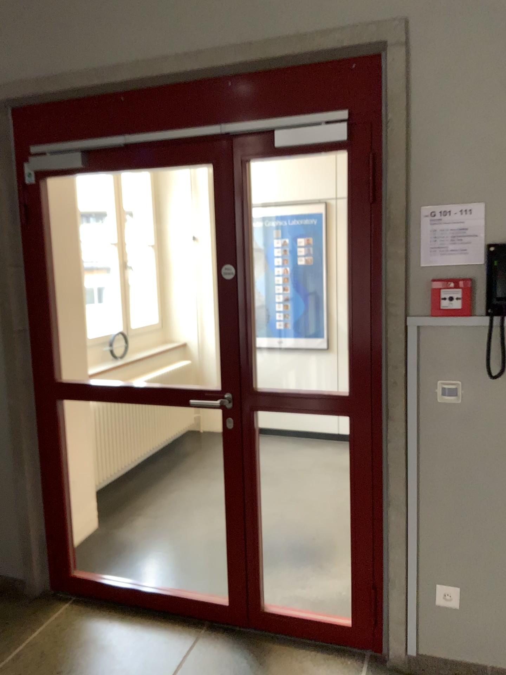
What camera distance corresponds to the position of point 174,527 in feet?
11.5

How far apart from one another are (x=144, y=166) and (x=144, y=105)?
0.25 meters

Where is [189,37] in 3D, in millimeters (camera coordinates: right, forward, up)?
(-247, 2250, 1164)

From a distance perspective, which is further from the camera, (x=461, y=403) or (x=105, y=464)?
(x=105, y=464)

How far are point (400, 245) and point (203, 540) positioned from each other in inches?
84.2

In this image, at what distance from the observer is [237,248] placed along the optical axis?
235cm

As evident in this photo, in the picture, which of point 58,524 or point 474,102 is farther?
point 58,524

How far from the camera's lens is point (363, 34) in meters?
2.02

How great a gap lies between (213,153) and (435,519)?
170 centimetres

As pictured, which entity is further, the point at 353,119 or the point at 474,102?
the point at 353,119

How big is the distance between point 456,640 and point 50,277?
2339mm

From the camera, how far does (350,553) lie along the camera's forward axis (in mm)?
2352

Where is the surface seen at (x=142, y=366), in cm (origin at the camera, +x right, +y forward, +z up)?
(-95, 493, -32)

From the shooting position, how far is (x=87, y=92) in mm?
2463

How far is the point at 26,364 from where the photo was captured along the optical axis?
2.75m

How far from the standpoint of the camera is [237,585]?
2539 mm

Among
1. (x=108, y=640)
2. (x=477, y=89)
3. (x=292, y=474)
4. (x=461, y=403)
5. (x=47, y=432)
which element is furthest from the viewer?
(x=292, y=474)

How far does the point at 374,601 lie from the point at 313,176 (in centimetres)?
346

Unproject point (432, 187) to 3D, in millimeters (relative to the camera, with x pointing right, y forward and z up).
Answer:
(648, 2035, 513)

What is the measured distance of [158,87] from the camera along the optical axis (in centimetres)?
237

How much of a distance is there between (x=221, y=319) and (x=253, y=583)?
3.88ft

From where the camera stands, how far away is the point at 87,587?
2803mm

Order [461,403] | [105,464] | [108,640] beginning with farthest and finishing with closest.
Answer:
[105,464] → [108,640] → [461,403]
